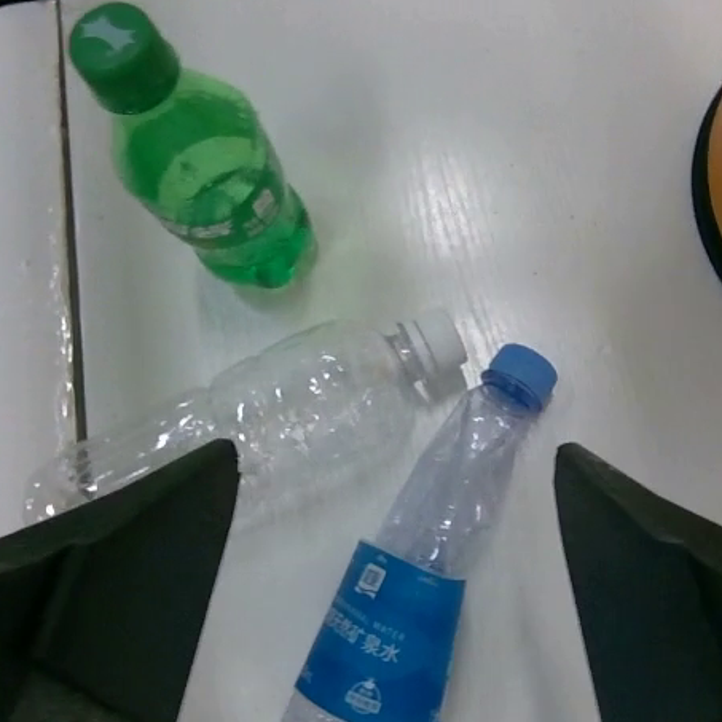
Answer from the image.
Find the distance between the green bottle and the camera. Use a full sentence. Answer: Along the camera's viewing axis, the green bottle is 9.2 inches out.
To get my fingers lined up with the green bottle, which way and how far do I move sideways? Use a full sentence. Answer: The TCP must translate sideways to align with the green bottle, by 3.1 inches to the left.
